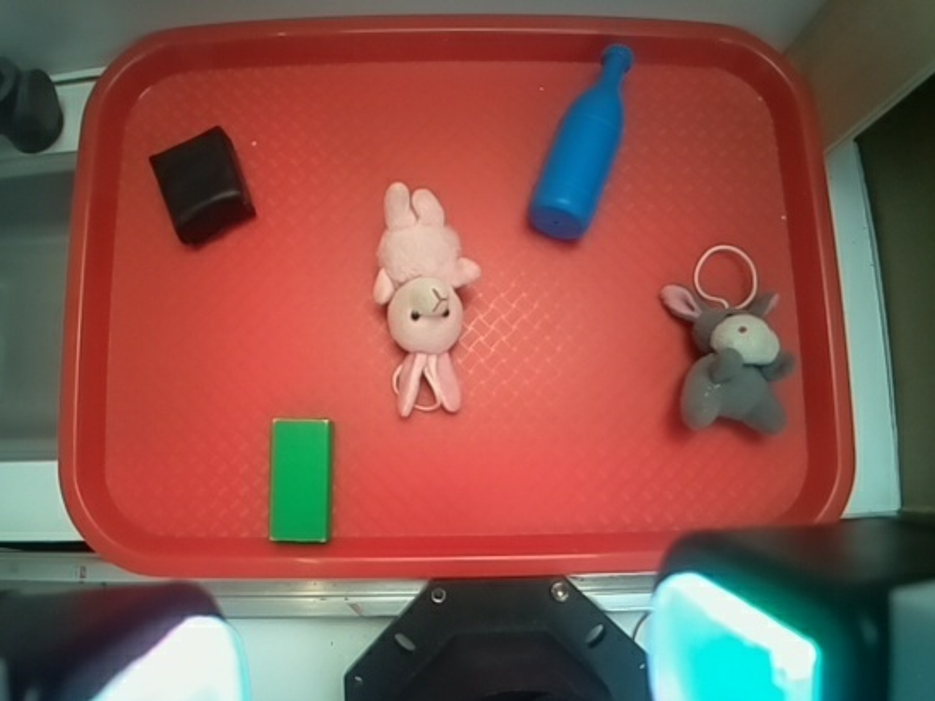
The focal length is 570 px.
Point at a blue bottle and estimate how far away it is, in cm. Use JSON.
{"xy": [580, 147], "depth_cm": 28.8}
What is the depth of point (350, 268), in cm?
30.1
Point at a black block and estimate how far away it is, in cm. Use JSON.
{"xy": [202, 183], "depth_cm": 29.2}
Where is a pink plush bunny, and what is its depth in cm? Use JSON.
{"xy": [423, 299], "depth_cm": 28.0}
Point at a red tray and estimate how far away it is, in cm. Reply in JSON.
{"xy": [104, 309], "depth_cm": 29.5}
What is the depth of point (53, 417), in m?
0.299
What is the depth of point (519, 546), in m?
0.282
